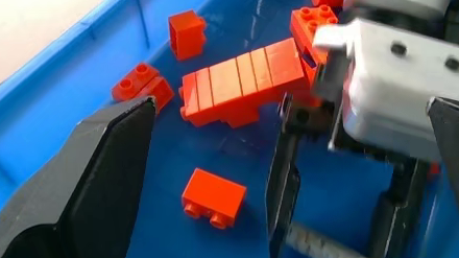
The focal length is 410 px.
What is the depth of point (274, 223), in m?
0.181
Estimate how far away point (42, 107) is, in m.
0.197
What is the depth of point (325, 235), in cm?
20.2
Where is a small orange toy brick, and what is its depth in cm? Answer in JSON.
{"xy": [212, 196], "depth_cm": 19.7}
